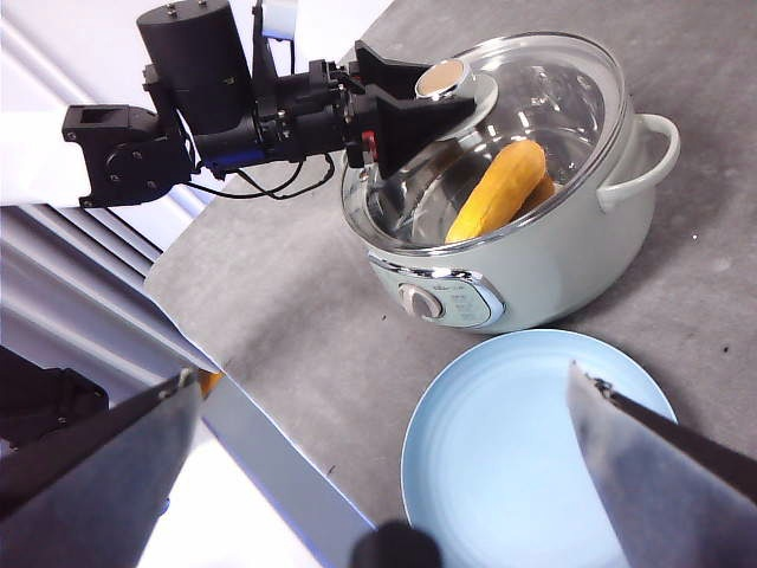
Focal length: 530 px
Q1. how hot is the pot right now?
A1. Can't tell its temperature from a photo.

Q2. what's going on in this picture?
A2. A black robot gripper is at the knob of a clear lid on a light-colored electric pot with a long yellow item inside, next to a light blue plate on a gray surface.

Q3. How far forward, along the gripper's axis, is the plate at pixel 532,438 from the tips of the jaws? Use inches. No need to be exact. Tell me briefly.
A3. About 9 inches.

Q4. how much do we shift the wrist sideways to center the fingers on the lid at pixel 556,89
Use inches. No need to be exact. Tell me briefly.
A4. I'd say 6 inches right.

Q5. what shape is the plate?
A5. It's round.

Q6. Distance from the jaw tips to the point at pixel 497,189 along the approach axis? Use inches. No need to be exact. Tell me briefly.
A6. 13 inches more.

